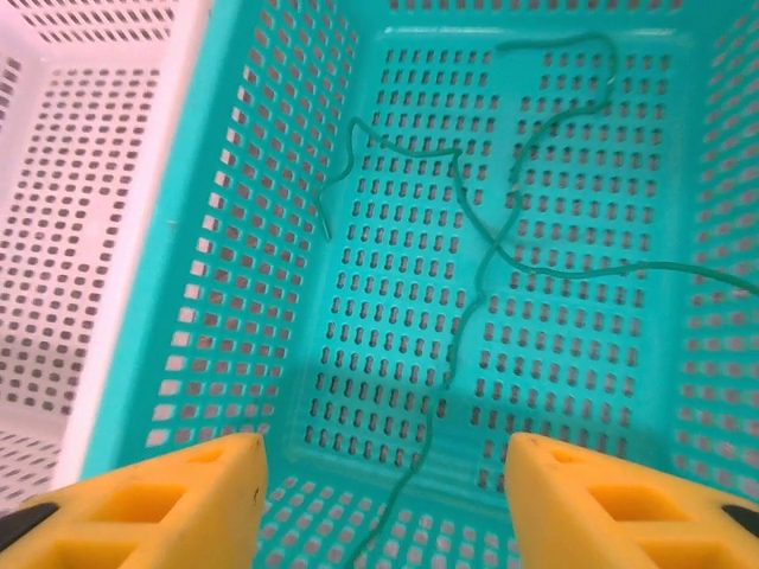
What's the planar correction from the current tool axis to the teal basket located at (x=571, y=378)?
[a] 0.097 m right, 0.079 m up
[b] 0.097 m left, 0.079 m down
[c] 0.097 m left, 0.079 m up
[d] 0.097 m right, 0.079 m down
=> d
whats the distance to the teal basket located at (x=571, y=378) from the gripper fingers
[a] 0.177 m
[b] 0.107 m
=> a
